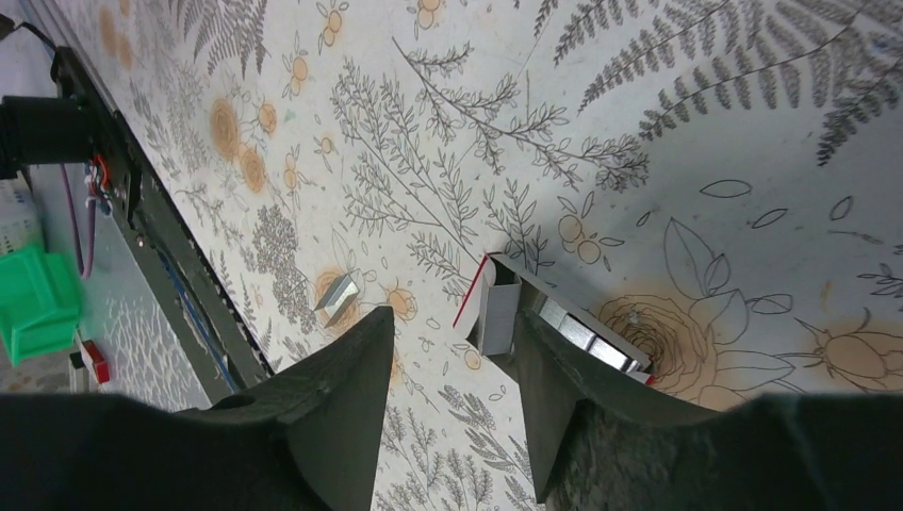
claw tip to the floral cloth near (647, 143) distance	8 centimeters
